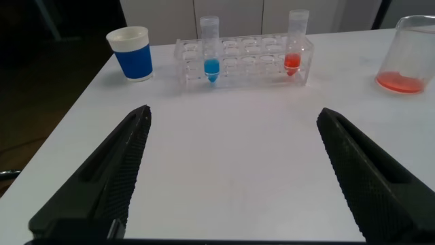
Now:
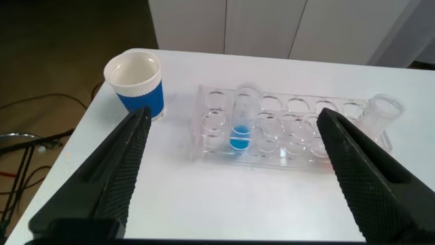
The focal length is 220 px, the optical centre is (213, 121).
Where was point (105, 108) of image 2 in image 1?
[105, 79]
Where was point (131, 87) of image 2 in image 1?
[128, 41]
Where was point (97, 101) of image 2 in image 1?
[99, 76]
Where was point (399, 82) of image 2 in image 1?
[330, 38]
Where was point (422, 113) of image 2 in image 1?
[347, 51]
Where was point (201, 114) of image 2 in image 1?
[181, 53]
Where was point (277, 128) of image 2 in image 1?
[236, 52]
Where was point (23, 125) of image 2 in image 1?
[14, 169]
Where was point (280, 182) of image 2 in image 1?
[247, 96]
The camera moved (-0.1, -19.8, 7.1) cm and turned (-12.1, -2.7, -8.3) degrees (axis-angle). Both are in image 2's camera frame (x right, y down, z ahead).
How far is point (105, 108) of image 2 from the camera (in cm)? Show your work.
Match in image 1: (105, 79)
Lens distortion: small
Corrected for the turn = (105, 79) rotated by (12.1, 2.7, 8.3) degrees = (121, 14)
Shift in y = 14 - 108 = -94 px
Pixels from centre = 14 - 121 = -107 px
Depth = (focal length × move down - pixels from centre × move ahead) / shift = (220 × (-19.8) - (-107) × 7.1) / (-94) = (-4356 - (-759.7)) / (-94) = -3596.3 / (-94) = 38.3 cm
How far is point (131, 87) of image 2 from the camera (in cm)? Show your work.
Match in image 1: (128, 41)
Lens distortion: small
Corrected for the turn = (128, 41) rotated by (12.1, 2.7, 8.3) degrees = (148, -27)
Shift in y = -27 - 87 = -114 px
Pixels from centre = -27 - 121 = -148 px
Depth = (focal length × move down - pixels from centre × move ahead) / shift = (220 × (-19.8) - (-148) × 7.1) / (-114) = (-4356 - (-1050.8)) / (-114) = -3305.2 / (-114) = 29.0 cm
